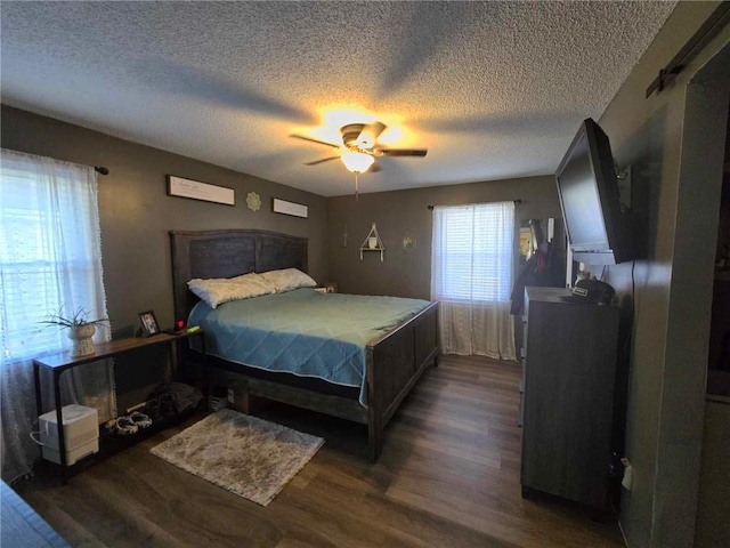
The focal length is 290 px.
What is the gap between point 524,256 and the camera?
3775mm

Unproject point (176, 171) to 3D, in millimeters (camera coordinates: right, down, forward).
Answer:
(-1871, -1012, 2910)

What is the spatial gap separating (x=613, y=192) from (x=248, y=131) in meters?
2.42

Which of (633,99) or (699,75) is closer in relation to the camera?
(699,75)

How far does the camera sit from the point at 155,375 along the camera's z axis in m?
2.73

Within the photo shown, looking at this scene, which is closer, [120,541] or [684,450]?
[684,450]

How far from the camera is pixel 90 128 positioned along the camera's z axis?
2299 mm

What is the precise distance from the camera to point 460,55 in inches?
56.4

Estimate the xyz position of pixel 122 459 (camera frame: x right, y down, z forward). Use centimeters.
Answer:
(-171, 130, 207)

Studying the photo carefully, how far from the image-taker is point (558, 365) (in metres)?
1.61

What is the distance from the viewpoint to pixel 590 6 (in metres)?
1.14

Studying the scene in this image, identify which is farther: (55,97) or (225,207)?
(225,207)

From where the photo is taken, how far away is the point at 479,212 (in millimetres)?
4000

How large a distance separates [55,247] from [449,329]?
4.20 metres

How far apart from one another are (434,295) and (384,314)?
1.71 metres

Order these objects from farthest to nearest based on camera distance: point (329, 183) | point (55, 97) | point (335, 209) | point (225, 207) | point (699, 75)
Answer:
1. point (335, 209)
2. point (329, 183)
3. point (225, 207)
4. point (55, 97)
5. point (699, 75)

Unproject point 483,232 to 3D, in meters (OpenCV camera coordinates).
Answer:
(1.61, -0.57, 4.00)

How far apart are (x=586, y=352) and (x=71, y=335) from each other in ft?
10.6

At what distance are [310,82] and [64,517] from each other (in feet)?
9.05

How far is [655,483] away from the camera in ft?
3.89

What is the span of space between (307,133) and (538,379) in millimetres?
2353

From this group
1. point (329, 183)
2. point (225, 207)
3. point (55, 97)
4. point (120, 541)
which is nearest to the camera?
point (120, 541)

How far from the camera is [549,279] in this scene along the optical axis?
11.5 ft
